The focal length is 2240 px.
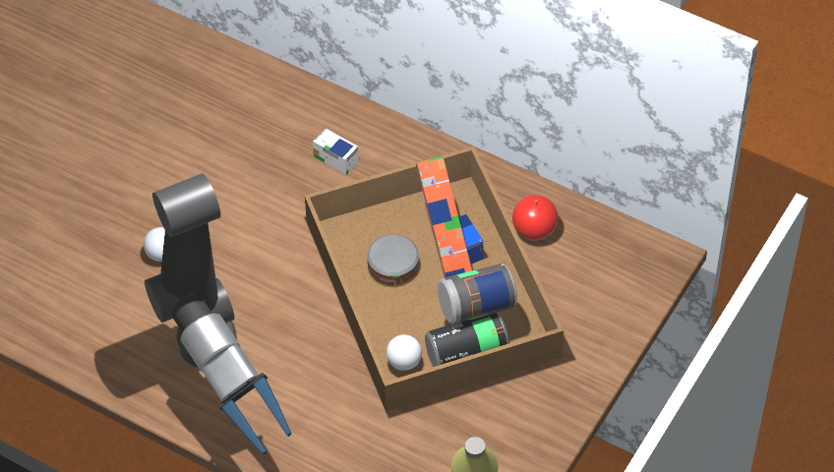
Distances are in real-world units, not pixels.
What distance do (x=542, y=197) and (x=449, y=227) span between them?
0.186 metres

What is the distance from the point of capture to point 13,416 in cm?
447.1

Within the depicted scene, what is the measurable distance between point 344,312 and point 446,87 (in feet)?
1.500

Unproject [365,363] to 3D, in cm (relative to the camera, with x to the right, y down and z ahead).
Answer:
(-8.3, 20.4, 359.9)

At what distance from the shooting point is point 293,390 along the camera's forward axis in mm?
3569

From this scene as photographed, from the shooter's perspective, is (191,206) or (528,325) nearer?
(191,206)

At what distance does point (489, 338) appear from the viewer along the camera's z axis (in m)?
3.553

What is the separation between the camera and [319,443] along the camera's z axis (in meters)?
3.510

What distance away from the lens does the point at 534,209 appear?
145.43 inches

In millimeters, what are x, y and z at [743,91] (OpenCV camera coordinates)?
(501, -221, 3443)

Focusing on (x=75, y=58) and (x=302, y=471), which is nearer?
(x=302, y=471)

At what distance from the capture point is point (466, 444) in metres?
3.301

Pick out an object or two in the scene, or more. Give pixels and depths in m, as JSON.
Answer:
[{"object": "can", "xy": [477, 293], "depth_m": 3.527}]

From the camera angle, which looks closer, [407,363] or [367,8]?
[407,363]

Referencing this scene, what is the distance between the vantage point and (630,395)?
425.0 centimetres

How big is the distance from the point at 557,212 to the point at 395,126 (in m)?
0.356

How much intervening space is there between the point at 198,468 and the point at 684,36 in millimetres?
1489

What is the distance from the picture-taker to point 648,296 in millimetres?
3672
